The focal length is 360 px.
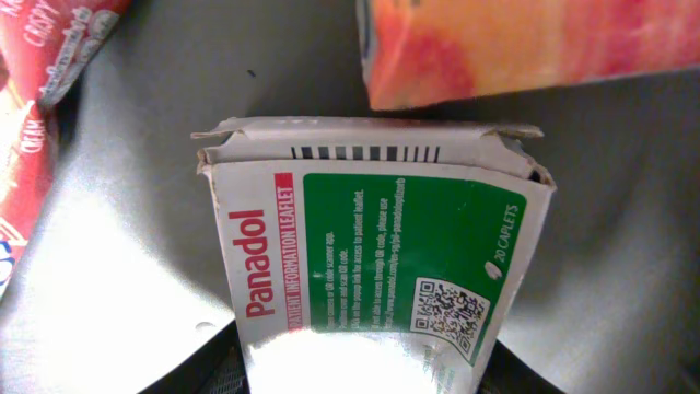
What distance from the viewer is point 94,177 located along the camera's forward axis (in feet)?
0.257

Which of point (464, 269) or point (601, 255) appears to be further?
point (601, 255)

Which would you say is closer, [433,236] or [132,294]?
[433,236]

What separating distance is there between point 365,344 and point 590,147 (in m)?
0.062

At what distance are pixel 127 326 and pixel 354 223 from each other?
0.267ft

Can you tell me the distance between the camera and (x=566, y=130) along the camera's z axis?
0.239 feet

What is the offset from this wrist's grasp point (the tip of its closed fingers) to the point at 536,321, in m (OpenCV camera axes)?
(0.051, 0.000, 0.001)

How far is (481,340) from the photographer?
65 millimetres

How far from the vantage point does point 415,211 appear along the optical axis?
0.058m

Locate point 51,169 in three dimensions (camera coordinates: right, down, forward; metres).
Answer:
(-0.065, -0.006, 0.076)

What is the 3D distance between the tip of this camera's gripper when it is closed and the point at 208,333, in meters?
0.040

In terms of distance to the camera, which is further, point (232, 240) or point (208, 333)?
point (208, 333)

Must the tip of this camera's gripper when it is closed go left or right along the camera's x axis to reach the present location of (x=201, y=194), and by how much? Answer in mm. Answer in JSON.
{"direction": "left", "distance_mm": 33}

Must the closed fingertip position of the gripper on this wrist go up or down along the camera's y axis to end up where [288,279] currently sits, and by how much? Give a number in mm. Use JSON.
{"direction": "up", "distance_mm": 19}

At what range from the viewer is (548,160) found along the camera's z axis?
0.248ft

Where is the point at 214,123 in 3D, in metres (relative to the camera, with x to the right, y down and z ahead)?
(-0.028, -0.015, 0.071)

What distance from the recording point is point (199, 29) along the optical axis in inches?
2.47

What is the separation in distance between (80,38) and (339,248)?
59 millimetres

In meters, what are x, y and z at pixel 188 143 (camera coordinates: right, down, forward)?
(-0.034, -0.011, 0.074)

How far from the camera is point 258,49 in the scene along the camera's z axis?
0.064 meters

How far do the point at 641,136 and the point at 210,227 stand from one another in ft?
0.317

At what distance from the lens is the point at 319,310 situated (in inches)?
2.65

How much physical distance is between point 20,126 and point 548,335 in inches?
5.25

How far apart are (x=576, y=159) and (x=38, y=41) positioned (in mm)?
104

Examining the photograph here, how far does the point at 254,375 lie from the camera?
3.11 inches
